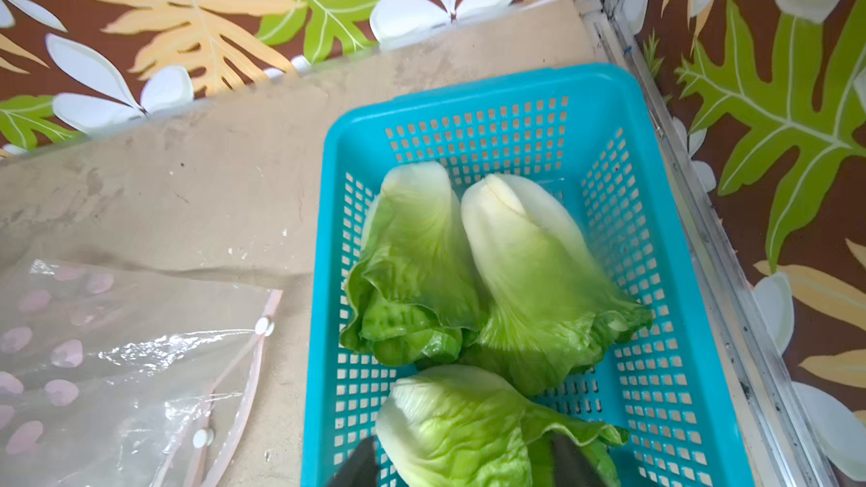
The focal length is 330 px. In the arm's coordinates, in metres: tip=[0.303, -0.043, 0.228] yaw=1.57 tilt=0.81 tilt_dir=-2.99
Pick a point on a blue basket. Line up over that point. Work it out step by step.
Blue basket: pixel (559, 126)
Where the gripper would land: (489, 426)
Offset right in the picture ≈ 0.064 m
Offset up in the picture ≈ 0.234 m
Picture right, in the arm's axes = (cos(yaw), sin(yaw)) = (cos(1.57), sin(1.57)) = (0.001, 1.000)
Picture up, in the arm's axes = (-sin(yaw), cos(yaw)) = (-1.000, 0.001)
Move = offset right * picture right + offset up * picture up = 0.064 * (0.001, 1.000) + 0.234 * (-1.000, 0.001) = (-0.234, 0.064) m
New position = tip + move = (0.303, -0.043) + (-0.234, 0.064) = (0.069, 0.021) m
Distance to move = sqrt((-0.234)^2 + 0.064^2) = 0.243 m
Lined up already (within 0.02 m)? 0.243 >= 0.02, so no
